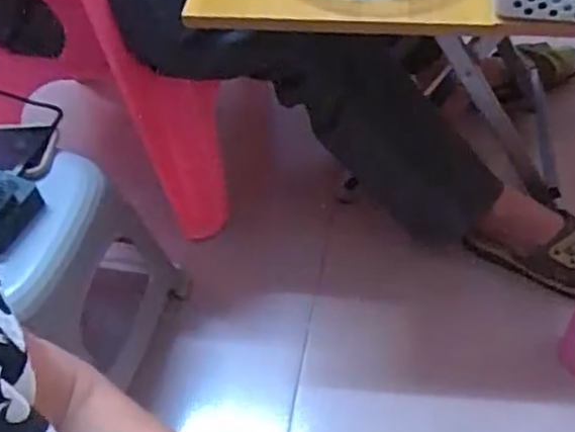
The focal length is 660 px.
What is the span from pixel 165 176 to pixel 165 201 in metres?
0.066

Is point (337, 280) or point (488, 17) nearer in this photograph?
point (488, 17)

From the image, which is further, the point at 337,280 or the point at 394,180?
the point at 337,280

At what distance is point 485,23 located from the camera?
0.594 m

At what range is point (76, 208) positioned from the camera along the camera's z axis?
33.21 inches

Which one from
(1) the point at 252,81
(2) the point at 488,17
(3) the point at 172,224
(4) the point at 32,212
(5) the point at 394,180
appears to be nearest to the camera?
(2) the point at 488,17

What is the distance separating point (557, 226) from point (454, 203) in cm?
15.4

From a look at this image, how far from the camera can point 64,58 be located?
2.987 feet

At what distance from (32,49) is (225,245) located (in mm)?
413

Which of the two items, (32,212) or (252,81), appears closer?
(32,212)

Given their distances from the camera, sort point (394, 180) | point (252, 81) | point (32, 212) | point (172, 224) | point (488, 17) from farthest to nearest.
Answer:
point (172, 224), point (394, 180), point (252, 81), point (32, 212), point (488, 17)

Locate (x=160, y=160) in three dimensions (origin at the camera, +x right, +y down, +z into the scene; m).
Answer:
(-0.172, -0.079, 0.945)

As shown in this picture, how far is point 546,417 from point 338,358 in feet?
0.958

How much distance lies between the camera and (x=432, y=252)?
102.0cm

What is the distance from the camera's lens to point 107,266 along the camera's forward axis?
1098 millimetres

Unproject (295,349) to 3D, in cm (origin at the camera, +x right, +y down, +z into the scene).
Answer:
(1.5, 18.8, 95.8)

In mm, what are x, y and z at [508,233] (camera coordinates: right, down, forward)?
(334, 26, 967)

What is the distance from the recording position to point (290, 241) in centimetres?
110.3

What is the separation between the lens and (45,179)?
81.8cm

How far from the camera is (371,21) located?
61.8 cm

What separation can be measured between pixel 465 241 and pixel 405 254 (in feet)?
0.339

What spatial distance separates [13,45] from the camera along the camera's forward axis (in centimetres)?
93.7

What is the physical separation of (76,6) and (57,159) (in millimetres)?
185
